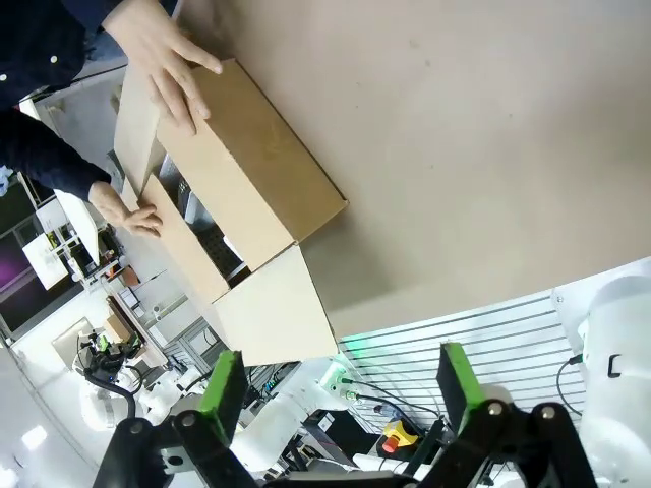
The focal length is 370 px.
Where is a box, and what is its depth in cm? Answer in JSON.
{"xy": [249, 170], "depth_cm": 39.1}
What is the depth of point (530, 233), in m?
0.33
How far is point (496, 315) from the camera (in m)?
0.56
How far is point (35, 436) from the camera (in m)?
3.75
